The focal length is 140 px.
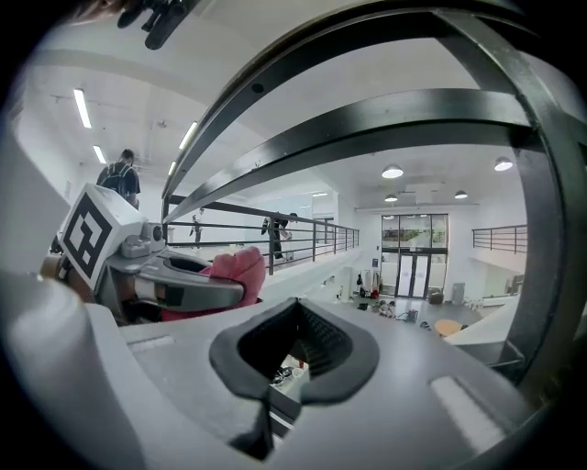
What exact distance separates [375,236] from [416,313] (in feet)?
12.660

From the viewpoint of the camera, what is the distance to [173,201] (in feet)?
2.947

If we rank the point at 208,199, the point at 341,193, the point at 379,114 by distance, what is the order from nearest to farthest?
the point at 379,114
the point at 208,199
the point at 341,193

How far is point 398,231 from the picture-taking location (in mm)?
5950

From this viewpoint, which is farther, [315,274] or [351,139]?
[315,274]

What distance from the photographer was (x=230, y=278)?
0.131 metres

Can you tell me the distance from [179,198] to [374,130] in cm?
133.5

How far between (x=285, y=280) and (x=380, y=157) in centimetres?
394.0

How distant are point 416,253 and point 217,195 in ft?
25.946

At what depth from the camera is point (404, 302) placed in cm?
519.8

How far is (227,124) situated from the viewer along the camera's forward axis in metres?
0.265

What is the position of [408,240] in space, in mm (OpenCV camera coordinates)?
(5335, 426, 5683)

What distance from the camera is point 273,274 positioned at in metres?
1.910

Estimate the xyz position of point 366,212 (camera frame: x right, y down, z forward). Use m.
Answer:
(3.461, -0.951, 6.606)

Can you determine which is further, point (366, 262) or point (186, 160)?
point (366, 262)

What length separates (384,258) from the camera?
6215 millimetres

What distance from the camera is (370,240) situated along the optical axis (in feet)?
21.272
